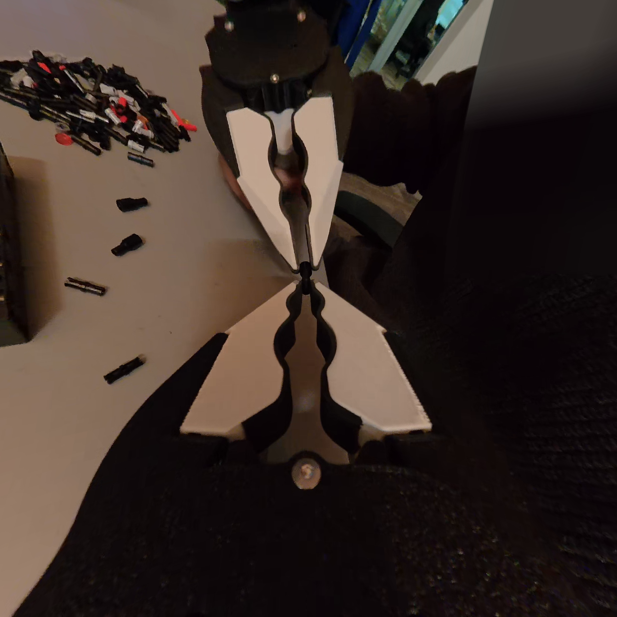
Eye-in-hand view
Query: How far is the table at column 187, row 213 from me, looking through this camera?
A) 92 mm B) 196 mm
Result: B
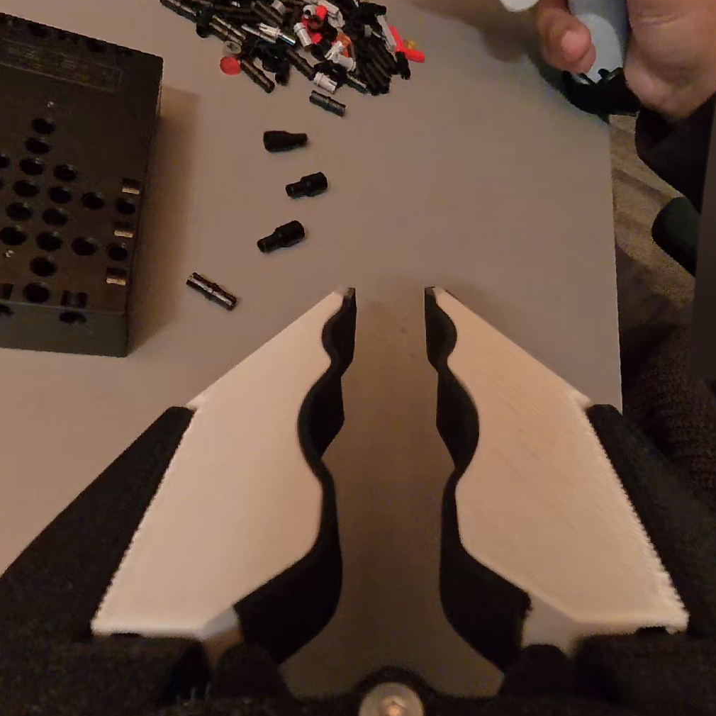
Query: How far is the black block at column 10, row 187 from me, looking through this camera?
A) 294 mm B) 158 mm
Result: B
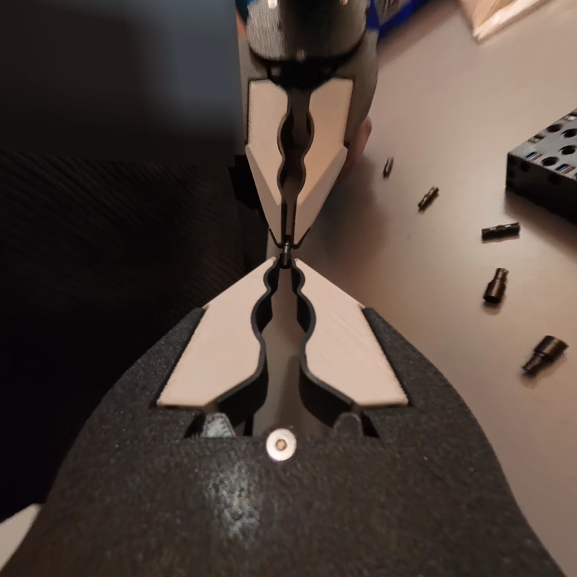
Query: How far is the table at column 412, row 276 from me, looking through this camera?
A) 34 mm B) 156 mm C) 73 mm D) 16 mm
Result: B
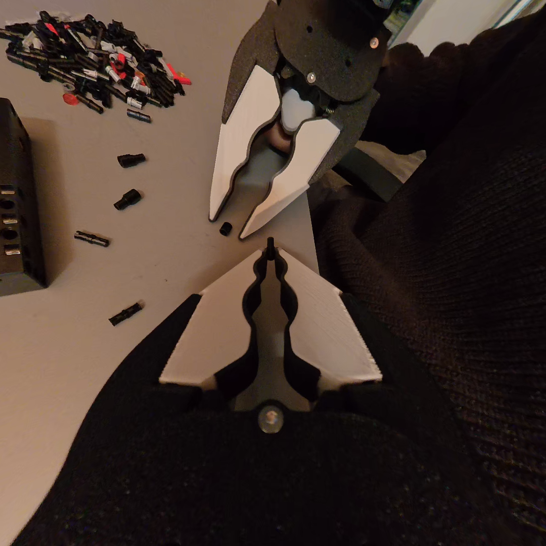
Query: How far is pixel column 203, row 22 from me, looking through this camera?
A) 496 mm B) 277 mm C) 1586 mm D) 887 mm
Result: B
